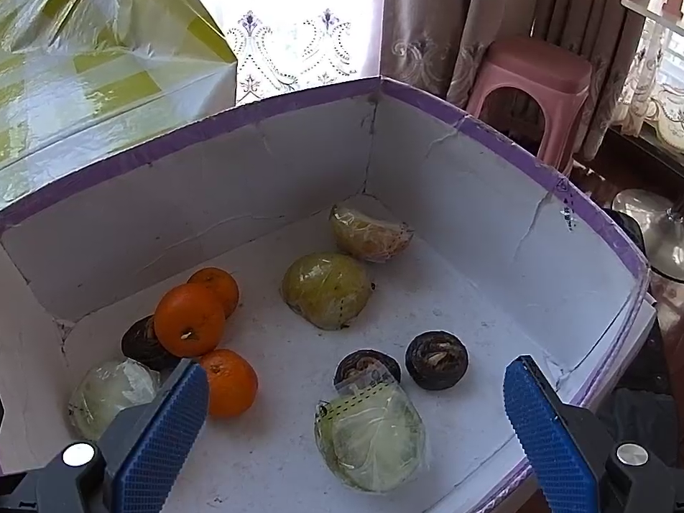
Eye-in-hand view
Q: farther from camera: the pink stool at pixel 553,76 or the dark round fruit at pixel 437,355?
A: pink stool
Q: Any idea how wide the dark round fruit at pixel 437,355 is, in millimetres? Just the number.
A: 39
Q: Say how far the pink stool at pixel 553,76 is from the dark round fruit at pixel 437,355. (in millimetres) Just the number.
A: 958
